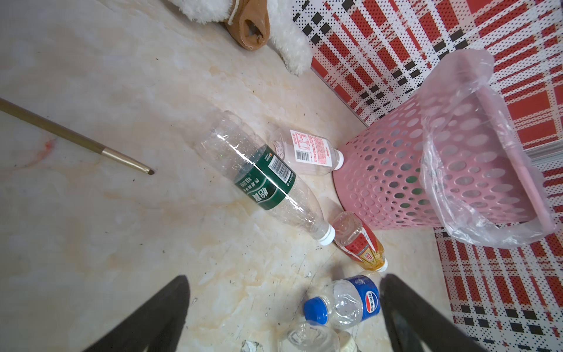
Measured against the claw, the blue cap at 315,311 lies right.
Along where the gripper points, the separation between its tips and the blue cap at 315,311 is 3.6 inches.
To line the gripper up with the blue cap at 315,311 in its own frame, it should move 1.6 inches right and 6.9 inches down.
